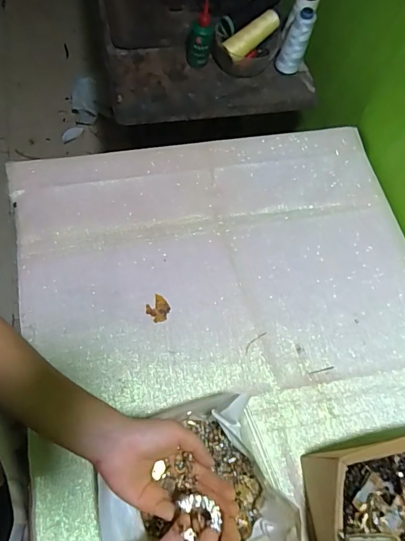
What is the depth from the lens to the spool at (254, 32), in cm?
75.9
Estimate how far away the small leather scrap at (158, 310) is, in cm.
60.1
